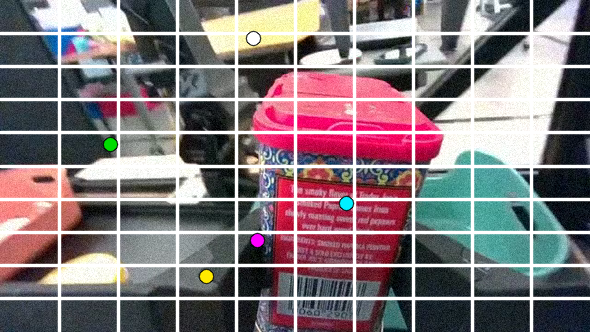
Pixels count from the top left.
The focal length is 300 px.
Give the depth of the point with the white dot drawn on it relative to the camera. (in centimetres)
It's about 67.0 cm away.

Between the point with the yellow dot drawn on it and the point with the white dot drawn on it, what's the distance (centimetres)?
Best guess: 69.2 cm.

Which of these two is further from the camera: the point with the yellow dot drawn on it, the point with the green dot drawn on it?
The point with the green dot drawn on it is deeper.

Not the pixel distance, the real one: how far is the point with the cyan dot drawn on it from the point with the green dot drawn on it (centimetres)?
About 357.1 cm.

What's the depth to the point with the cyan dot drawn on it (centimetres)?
7.4 cm from the camera.

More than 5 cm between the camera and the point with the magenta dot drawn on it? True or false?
True

